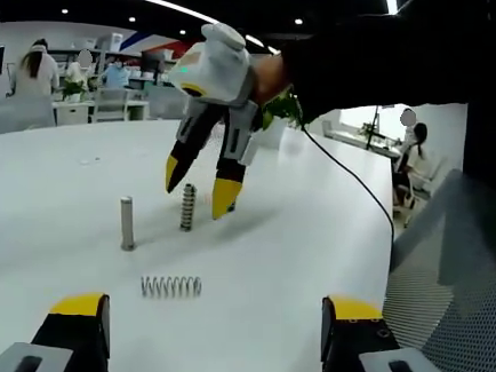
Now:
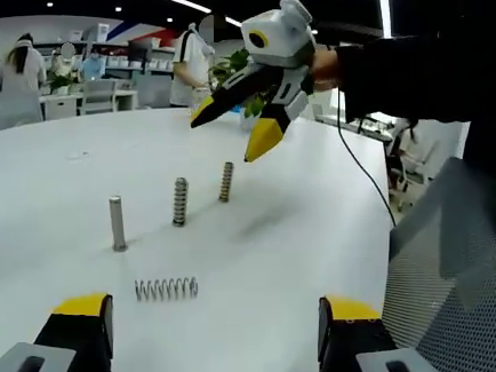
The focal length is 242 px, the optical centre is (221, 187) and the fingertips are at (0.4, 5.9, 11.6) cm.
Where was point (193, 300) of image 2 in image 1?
[197, 299]
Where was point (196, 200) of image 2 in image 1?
[202, 207]
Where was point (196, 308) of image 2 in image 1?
[199, 307]
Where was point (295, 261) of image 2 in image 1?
[297, 266]
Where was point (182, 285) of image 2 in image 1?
[186, 284]
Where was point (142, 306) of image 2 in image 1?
[146, 302]
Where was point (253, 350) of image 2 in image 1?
[253, 349]
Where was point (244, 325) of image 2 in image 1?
[244, 324]
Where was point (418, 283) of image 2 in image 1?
[418, 291]
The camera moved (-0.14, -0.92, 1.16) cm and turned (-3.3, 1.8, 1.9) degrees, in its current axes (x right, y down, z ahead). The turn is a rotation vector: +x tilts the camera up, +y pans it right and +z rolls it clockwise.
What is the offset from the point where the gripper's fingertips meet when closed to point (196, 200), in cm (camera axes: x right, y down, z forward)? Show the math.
Match in image 1: (202, 207)
Lens distortion: small
Without the rotation = (202, 207) rotated by (3.3, -1.8, -1.9) degrees = (195, 194)
Disparity in y = 194 - 200 = -6 px, too small to triangulate
Depth by eye: about 35.0 cm
Right of the camera = (x - centre x) * depth / focal length = (196 - 221) * 35.0 / 242 = -3.6 cm
Down from the camera = (y - centre y) * depth / focal length = (200 - 187) * 35.0 / 242 = 1.9 cm
From the fingertips = (right, down, depth) - fingertips = (-3.6, 1.9, 35.0) - (0.4, 5.9, 11.6) = (-4.0, -4.0, 23.4) cm
Between the fingers? no
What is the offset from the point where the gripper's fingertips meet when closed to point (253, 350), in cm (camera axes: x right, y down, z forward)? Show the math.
Match in image 1: (253, 349)
Lens distortion: too large to triangulate
Depth by eye: about 14.4 cm
Right of the camera: about 2.3 cm
Down from the camera: about 11.7 cm
From the fingertips = (right, down, depth) - fingertips = (2.3, 11.7, 14.4) - (0.4, 5.9, 11.6) = (1.9, 5.8, 2.8) cm
Between the fingers? no
